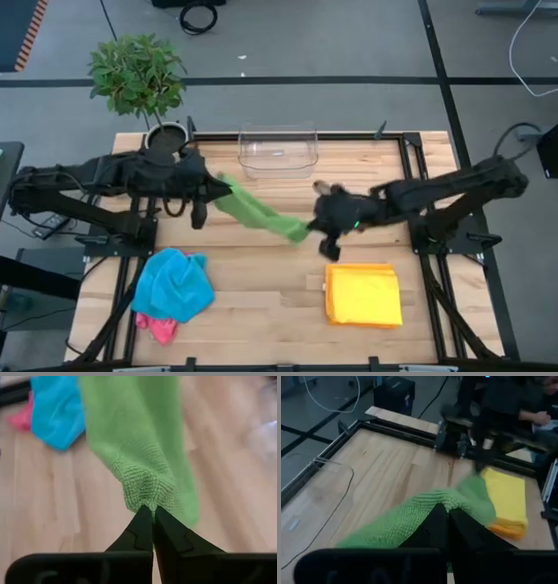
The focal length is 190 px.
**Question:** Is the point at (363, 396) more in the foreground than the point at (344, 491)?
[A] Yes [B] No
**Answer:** [B]

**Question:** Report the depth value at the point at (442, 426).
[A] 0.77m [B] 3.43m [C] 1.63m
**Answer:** [A]

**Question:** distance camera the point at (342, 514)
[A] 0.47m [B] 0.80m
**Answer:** [A]

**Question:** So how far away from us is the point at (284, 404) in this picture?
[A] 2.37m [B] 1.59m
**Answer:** [A]

